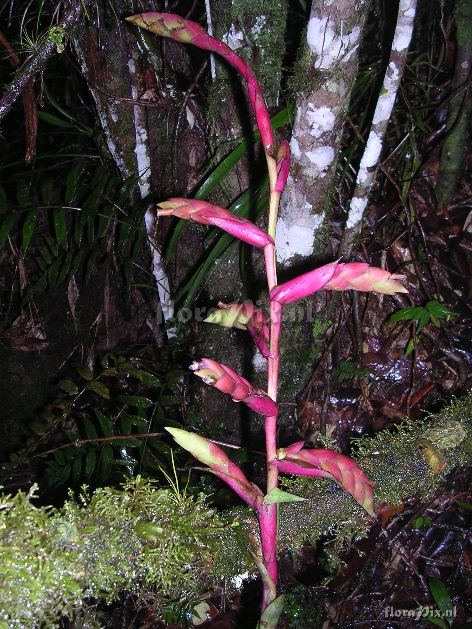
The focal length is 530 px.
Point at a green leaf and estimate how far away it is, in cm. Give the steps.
Position in the image: (226, 169)
Endpoints: (165, 262), (289, 106)
Apparent size = sqrt((289 - 165)^2 + (262 - 106)^2) = 199 px
Real size ≈ 28.5 cm
Distance = focal length * real size / apparent size = 530 * 28.5 / 199 = 75.9 cm
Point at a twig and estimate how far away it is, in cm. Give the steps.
Position in the image: (97, 439)
Endpoints: (29, 456), (165, 433)
Apparent size = sqrt((165 - 29)^2 + (456 - 433)^2) = 138 px
Real size ≈ 19.6 cm
Distance = focal length * real size / apparent size = 530 * 19.6 / 138 = 75.3 cm
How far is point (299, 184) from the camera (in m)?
0.747
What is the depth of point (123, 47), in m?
0.897
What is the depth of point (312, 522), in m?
0.587
